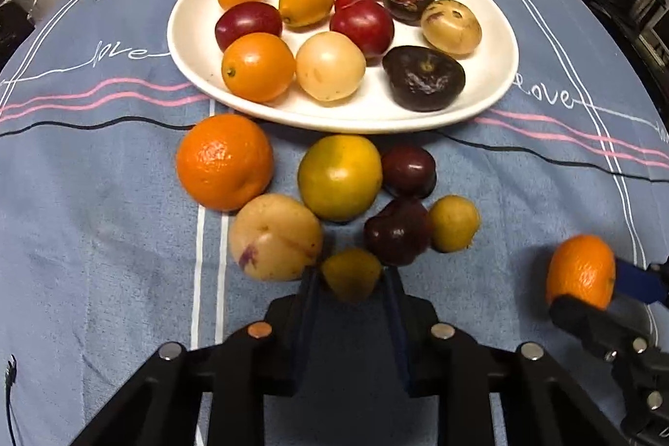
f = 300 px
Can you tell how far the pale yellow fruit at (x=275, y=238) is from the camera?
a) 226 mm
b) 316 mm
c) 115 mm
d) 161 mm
c
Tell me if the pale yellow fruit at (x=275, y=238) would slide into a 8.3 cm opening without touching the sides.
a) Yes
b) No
a
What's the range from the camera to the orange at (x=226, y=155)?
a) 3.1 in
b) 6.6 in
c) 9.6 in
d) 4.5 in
d
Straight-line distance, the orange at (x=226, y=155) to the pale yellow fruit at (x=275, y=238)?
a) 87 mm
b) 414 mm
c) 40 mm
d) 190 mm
c
